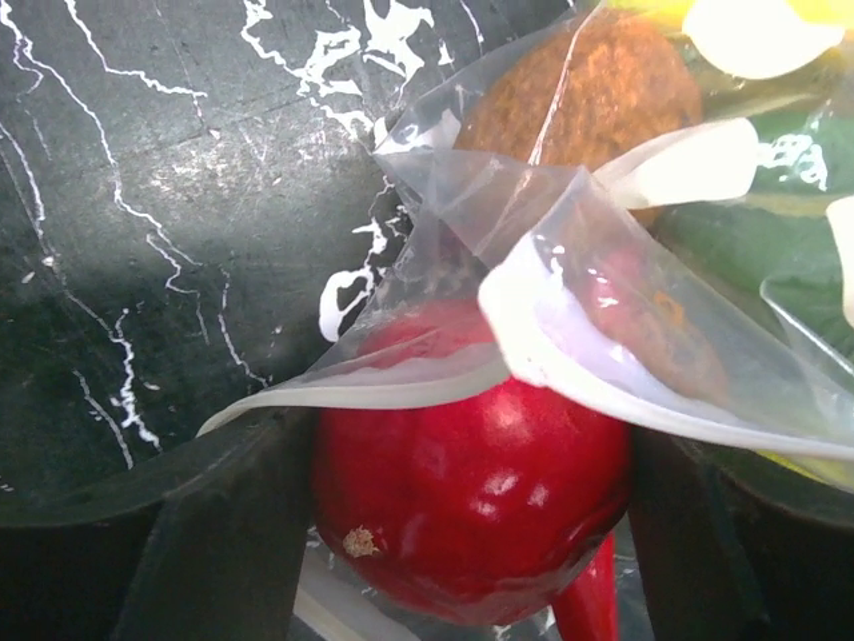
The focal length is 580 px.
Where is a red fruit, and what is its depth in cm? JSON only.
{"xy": [471, 490], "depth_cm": 10.2}
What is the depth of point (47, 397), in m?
0.13
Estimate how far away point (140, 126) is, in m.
0.14
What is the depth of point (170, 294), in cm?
14.2
